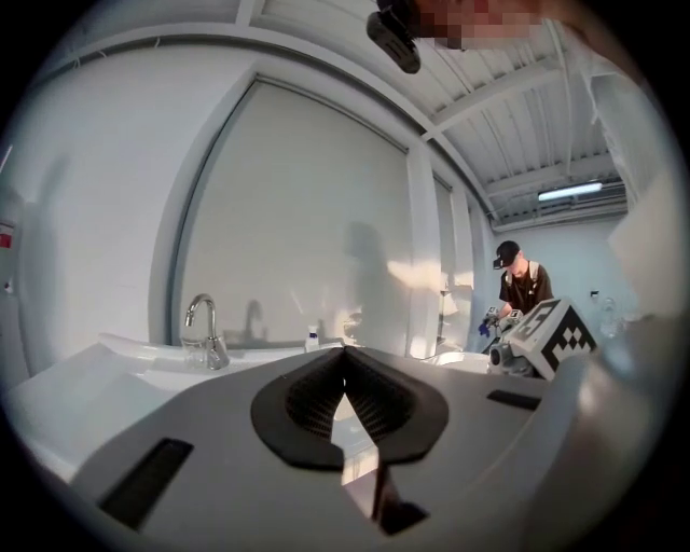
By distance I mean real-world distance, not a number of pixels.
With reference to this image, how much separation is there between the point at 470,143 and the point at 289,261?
2683 mm

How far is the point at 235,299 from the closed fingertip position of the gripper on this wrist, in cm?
72.3

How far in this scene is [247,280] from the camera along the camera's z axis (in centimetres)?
67.6

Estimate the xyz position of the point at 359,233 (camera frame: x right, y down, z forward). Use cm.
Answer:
(10.4, -25.5, 105.6)

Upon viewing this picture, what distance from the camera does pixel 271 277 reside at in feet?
2.413

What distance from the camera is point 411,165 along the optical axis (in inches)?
57.17

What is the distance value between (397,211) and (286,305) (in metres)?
1.139

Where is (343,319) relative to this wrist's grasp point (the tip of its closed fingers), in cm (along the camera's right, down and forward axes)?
(-1.1, 23.0, 82.9)

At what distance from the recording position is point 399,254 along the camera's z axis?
1.268 metres

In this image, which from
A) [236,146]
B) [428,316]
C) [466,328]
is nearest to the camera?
[236,146]

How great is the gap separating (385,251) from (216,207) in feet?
3.526

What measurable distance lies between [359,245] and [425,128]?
1555mm

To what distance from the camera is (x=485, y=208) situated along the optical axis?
2682 millimetres

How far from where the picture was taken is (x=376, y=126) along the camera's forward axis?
4.135ft

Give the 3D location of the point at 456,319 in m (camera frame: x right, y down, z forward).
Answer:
(1.519, 0.647, 1.895)

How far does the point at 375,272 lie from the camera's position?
3.639ft

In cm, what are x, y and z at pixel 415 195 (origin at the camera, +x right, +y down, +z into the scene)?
(68.7, -73.0, 140.3)

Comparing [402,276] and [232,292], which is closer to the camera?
[232,292]

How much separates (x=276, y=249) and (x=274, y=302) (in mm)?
257

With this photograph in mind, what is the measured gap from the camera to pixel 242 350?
0.515 metres

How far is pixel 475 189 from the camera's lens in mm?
2145

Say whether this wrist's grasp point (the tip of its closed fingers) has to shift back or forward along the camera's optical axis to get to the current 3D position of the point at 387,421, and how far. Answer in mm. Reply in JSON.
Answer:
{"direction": "back", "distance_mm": 52}

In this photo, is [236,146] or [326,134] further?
[326,134]

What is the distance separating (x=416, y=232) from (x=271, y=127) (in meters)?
1.369

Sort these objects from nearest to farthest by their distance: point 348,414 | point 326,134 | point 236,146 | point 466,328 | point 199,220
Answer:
point 348,414 < point 199,220 < point 236,146 < point 326,134 < point 466,328

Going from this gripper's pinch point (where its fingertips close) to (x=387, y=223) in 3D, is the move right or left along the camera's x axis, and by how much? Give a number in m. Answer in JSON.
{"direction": "right", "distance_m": 0.333}
